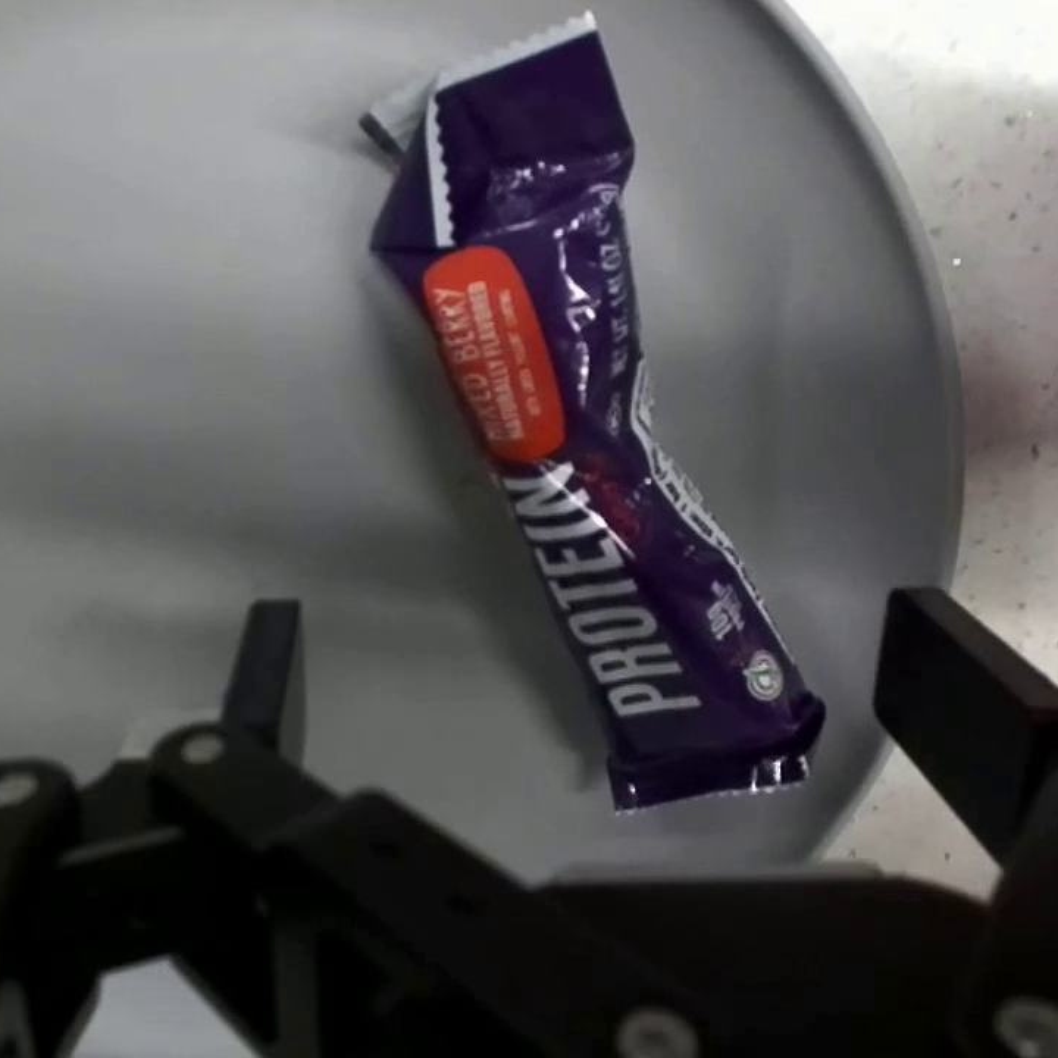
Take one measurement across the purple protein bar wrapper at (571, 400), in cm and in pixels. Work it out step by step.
True size ≈ 14.3 cm
Edges: (460, 67), (703, 794)
Size in the image = √((703 - 460)² + (794 - 67)²) = 767 px
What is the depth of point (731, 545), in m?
0.204
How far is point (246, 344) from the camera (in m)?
0.204
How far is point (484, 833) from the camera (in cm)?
23.8
